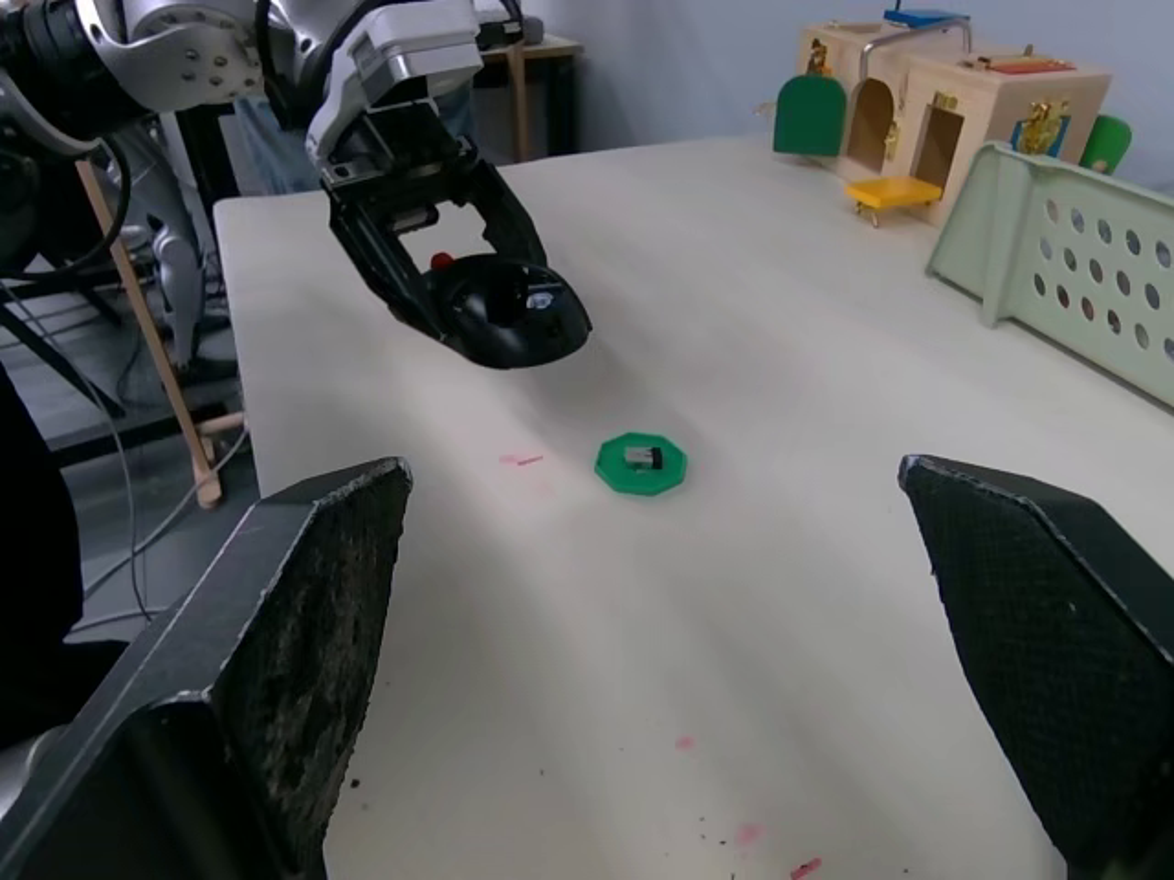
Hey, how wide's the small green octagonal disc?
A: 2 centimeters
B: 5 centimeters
B
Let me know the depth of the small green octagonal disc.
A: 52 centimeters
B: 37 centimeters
B
